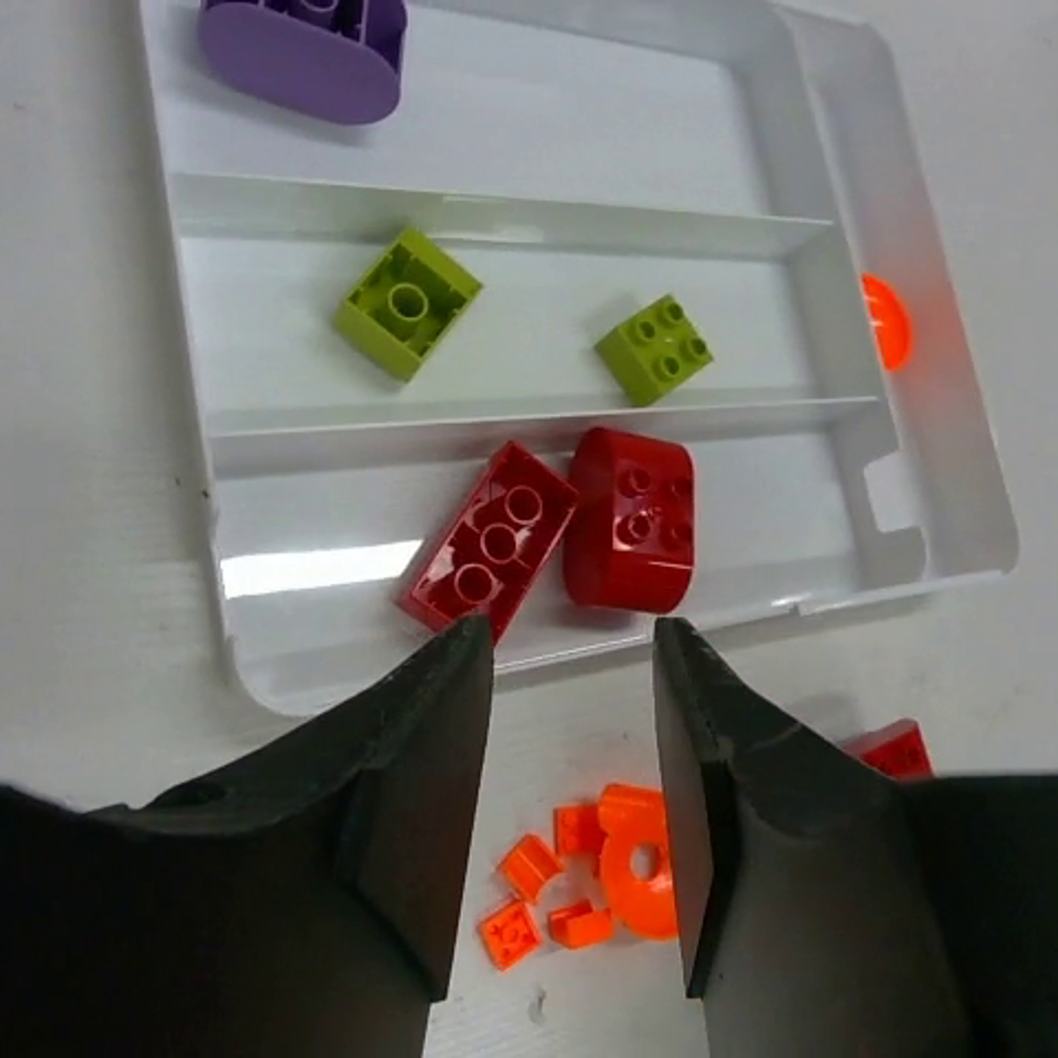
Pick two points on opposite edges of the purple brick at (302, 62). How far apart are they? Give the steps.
Physical size ≈ 6.2 cm
Opposite edges: (208, 62), (402, 62)
Size in the image = 402 − 208 = 194 px
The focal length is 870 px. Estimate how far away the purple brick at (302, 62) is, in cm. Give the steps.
Distance from the camera = focal length × physical size / size in the image = 870 × 6.2 / 194 = 27.8 cm
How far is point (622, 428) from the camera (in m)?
0.316
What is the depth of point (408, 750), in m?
0.089
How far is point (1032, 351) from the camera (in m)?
0.484
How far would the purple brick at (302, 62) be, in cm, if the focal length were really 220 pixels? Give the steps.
Distance from the camera = focal length × physical size / size in the image = 220 × 6.2 / 194 = 7.0 cm
